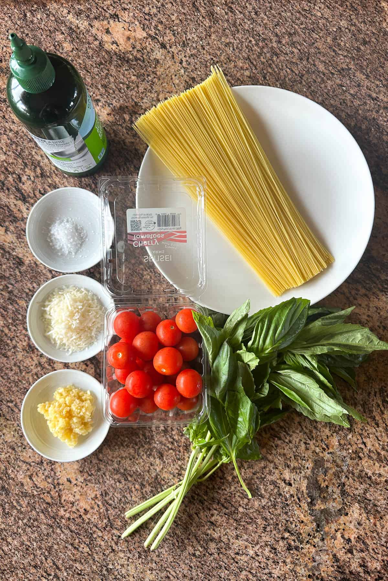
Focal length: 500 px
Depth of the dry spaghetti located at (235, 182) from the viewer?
21.8 in
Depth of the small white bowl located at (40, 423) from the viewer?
23.6 in
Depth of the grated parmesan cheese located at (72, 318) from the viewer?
22.5 in
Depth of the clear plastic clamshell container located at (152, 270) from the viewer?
22.4 in
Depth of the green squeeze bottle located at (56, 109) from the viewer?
18.4 in
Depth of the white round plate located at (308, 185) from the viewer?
22.3 in
